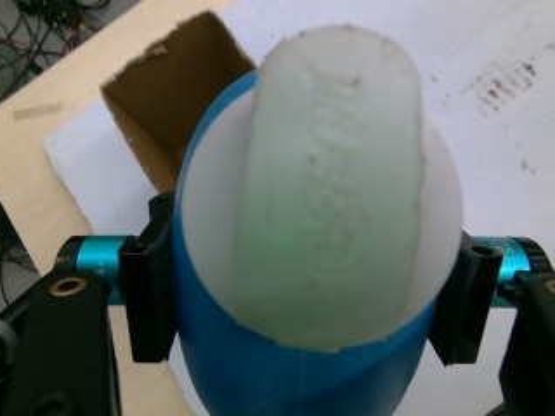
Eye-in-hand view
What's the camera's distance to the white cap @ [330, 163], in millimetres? 59 mm
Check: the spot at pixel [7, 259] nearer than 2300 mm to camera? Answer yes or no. Yes
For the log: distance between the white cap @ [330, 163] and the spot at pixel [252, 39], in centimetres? 42.1 cm
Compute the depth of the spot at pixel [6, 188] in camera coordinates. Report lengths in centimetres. 44.2 cm
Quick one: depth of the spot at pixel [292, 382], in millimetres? 76 mm
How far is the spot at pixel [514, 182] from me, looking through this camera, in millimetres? 390 mm
